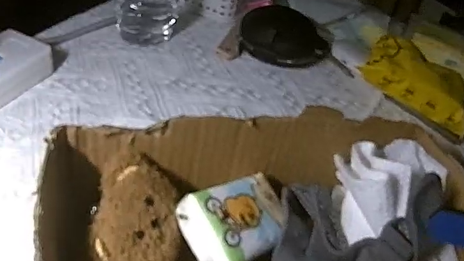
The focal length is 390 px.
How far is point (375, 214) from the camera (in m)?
0.220
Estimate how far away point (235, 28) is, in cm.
42.8
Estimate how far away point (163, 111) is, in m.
0.330
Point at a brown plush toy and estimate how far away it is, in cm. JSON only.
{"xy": [133, 228], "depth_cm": 20.1}
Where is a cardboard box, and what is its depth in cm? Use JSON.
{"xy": [201, 154], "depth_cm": 23.7}
